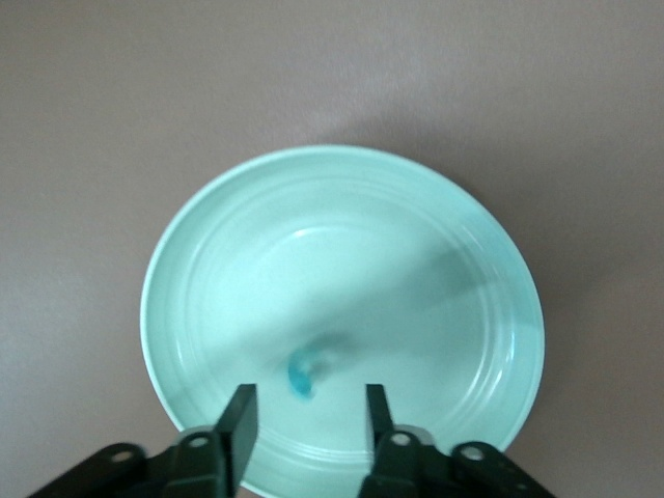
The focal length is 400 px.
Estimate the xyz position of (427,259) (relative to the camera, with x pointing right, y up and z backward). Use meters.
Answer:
(0.045, -0.003, -0.193)

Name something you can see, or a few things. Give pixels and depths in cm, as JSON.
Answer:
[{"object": "green plate", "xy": [208, 269], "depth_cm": 20.9}]

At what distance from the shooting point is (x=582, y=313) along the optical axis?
0.201 m

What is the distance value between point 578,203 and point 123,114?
0.229 m

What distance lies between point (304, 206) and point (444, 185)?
6.6 cm

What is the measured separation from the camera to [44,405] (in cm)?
26.0

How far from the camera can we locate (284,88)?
19.2 cm

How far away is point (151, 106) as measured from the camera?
0.665 ft

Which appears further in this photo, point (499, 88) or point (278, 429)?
point (278, 429)

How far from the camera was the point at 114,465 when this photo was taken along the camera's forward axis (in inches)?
4.05

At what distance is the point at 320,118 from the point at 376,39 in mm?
43

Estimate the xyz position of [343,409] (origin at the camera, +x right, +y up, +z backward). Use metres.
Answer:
(0.005, -0.087, -0.223)

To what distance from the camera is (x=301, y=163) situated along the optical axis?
0.179 metres

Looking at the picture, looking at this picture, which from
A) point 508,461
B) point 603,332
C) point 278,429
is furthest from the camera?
point 278,429

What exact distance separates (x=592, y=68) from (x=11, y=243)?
316 millimetres

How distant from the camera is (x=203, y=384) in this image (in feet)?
0.734

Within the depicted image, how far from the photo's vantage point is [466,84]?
18.2cm

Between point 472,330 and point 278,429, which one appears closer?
point 472,330
